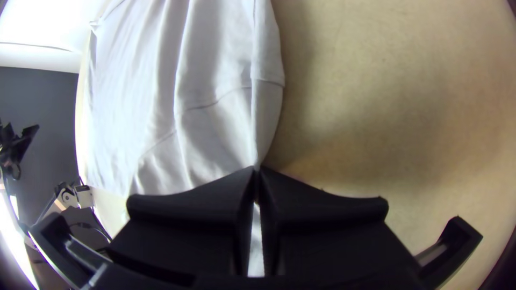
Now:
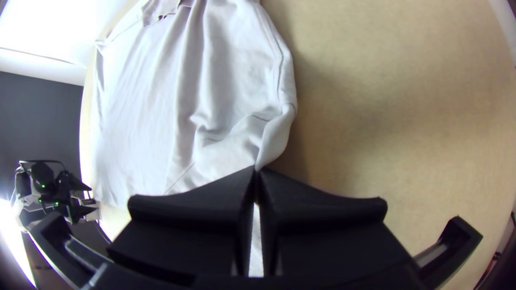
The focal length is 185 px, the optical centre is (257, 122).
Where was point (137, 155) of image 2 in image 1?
[120, 130]
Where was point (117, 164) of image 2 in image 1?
[103, 143]
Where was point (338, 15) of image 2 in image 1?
out of view
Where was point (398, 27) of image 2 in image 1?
out of view
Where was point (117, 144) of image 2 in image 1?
[104, 121]
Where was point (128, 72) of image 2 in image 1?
[116, 45]
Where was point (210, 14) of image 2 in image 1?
out of view
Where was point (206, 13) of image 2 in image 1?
out of view
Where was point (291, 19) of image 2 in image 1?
out of view
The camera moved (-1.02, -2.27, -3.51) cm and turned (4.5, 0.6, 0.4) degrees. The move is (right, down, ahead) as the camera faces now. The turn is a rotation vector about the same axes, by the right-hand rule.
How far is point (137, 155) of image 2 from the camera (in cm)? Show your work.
Match in image 1: (120, 130)
Lens distortion: too large to triangulate
Estimated depth ~ 24.3 cm
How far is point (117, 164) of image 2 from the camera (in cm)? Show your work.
Match in image 1: (103, 143)
Lens distortion: too large to triangulate
Estimated depth ~ 28.3 cm
